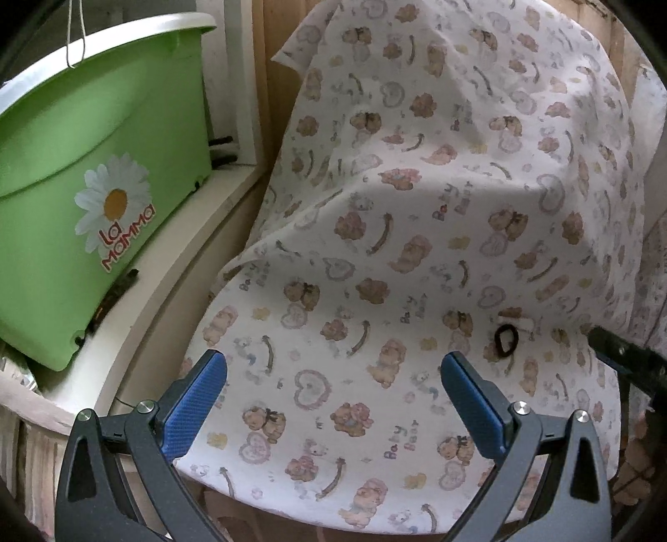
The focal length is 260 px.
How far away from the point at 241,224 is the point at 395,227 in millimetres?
285

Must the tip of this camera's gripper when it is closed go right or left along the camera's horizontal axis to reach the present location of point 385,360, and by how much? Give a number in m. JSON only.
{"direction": "right", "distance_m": 0.049}

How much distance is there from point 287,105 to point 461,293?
16.04 inches

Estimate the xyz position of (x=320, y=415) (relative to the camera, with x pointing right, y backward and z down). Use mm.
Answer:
(-10, -191, 113)

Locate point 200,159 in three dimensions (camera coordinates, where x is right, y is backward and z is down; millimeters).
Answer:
(-201, -324, -181)

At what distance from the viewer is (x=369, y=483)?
153mm

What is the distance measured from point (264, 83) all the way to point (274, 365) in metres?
0.427

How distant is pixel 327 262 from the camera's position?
0.799ft

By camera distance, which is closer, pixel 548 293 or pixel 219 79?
pixel 548 293

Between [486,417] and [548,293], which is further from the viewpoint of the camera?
[548,293]

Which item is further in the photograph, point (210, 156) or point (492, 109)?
point (210, 156)

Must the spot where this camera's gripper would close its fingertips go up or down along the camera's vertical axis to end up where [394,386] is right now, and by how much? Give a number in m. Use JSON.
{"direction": "down", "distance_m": 0.060}

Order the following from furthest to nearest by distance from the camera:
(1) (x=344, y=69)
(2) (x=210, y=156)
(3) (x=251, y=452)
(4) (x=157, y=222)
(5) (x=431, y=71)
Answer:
(2) (x=210, y=156) → (4) (x=157, y=222) → (1) (x=344, y=69) → (5) (x=431, y=71) → (3) (x=251, y=452)

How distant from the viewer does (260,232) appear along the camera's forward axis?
1.146 feet

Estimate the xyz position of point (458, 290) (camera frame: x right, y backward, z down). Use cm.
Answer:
(13.0, -24.0, 1.3)

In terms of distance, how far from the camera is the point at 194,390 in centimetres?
7.7

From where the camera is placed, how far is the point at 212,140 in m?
0.361

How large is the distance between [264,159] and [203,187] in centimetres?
11.7

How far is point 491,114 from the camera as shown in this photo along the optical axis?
0.184 m

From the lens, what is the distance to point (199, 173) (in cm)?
33.5

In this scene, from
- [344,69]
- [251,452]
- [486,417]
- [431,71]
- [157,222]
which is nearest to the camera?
[486,417]

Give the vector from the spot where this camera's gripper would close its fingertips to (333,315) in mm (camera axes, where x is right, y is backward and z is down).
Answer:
(2, -120, 2)

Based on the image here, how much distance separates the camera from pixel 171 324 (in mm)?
274

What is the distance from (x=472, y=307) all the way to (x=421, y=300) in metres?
0.060

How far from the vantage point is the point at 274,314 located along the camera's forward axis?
9.80 inches

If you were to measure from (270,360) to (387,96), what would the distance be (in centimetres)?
31.3

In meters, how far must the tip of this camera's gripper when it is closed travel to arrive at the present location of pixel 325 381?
0.096
